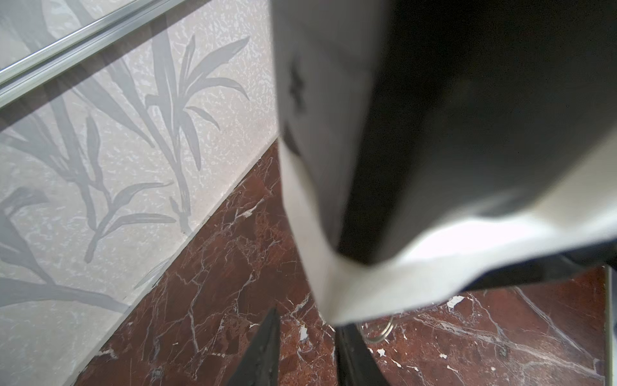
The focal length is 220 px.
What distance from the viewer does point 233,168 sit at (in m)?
0.654

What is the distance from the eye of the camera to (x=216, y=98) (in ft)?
1.849

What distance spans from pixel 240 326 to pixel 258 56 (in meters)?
0.644

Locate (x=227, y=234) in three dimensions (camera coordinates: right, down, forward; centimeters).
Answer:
(-19.8, 9.9, 53.4)

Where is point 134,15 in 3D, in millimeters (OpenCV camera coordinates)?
(-299, -285, 374)

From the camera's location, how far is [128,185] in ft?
1.510

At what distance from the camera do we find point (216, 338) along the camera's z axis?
40.1 centimetres

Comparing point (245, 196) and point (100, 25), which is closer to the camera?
point (100, 25)

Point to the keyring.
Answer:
(384, 330)

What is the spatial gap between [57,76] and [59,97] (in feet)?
0.101

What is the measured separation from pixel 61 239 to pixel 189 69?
402mm

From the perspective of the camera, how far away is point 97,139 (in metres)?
0.404

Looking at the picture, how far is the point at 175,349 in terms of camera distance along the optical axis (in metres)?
0.411

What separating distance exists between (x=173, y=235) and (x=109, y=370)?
10.38 inches

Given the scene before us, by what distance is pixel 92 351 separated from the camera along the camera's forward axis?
45.8cm

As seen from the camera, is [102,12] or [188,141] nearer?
[102,12]

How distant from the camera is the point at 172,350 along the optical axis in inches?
16.15

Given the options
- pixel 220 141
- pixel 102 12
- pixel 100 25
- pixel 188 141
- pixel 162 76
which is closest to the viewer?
pixel 100 25
